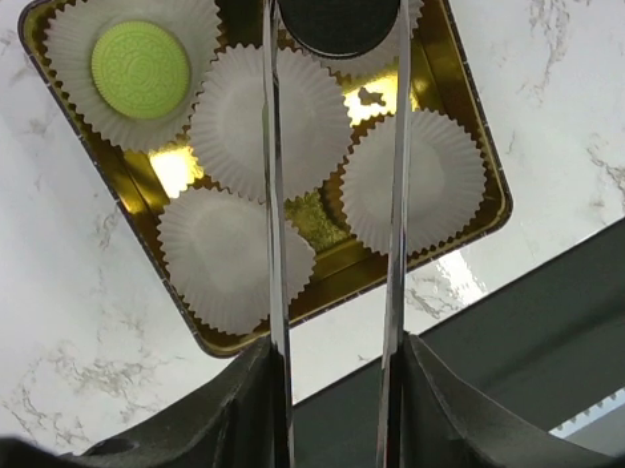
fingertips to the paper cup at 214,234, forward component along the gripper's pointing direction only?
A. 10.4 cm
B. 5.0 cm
A. 10.4 cm
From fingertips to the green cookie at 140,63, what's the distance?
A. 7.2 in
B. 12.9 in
A. 7.2 in
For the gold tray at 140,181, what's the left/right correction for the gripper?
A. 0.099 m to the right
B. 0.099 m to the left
B. 0.099 m to the left
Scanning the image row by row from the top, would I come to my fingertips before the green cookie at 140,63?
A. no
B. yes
A. no
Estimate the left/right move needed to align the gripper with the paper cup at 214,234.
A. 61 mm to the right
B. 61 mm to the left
B. 61 mm to the left
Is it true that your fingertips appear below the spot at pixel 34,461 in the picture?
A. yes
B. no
B. no
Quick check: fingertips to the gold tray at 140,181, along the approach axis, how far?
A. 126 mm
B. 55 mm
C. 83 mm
A. 126 mm
